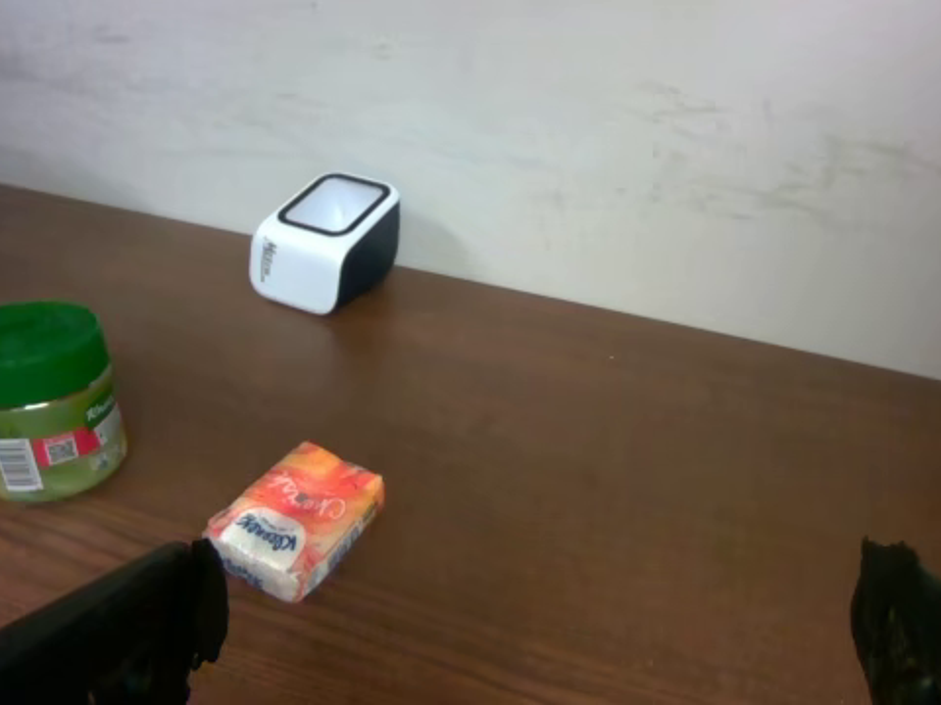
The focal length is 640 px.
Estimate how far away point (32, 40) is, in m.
0.632
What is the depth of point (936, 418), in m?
0.533
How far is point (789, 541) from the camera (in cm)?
37.3
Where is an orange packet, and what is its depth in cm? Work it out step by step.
Pixel: (285, 531)
Opposite edges: (239, 576), (352, 464)
Apparent size = sqrt((352 - 239)^2 + (576 - 464)^2) = 159 px
Physical size ≈ 7.6 cm
Distance from the camera = focal length * physical size / apparent size = 640 * 7.6 / 159 = 30.6 cm
